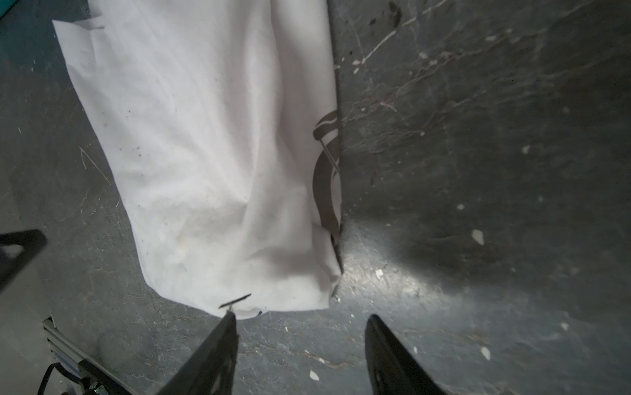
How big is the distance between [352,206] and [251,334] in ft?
0.46

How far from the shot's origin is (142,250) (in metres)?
0.18

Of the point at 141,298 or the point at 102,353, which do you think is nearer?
the point at 141,298

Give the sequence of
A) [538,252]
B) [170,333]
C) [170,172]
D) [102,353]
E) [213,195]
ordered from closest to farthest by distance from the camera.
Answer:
1. [538,252]
2. [213,195]
3. [170,172]
4. [170,333]
5. [102,353]

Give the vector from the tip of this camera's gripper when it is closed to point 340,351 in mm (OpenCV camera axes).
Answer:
(27, 47, 55)

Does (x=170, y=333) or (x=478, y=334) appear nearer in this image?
(x=478, y=334)

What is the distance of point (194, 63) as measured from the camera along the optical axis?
103 millimetres

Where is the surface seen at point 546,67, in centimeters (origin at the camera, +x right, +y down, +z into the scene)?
(9.1, -4.5, 8.2)

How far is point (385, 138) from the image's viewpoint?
112 mm

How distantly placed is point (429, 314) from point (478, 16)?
12.9 cm

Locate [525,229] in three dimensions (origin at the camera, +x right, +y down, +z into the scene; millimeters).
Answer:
(95, 13, 94)

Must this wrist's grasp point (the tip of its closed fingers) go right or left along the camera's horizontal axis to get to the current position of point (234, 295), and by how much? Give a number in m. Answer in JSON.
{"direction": "left", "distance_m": 0.038}

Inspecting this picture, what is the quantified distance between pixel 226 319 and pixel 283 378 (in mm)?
131

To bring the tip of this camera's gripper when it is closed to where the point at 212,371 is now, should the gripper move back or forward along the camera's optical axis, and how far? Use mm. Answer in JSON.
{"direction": "back", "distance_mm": 26}

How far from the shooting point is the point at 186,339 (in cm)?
23.6

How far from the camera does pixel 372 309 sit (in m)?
0.13

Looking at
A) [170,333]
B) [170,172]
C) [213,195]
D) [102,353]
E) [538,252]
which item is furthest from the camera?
[102,353]

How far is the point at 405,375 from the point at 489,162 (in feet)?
0.28

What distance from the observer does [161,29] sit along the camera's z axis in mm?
108

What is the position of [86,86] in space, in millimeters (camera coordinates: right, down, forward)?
(-169, -82, 173)

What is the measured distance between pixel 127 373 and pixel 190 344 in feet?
0.69

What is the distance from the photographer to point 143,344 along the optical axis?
28.8cm

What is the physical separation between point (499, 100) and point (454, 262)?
0.228 ft

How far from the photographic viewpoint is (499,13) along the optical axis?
8.5cm

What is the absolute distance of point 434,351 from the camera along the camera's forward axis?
0.12m

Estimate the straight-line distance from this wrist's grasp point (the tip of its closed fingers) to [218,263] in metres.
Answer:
0.06

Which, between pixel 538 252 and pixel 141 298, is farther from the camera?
pixel 141 298
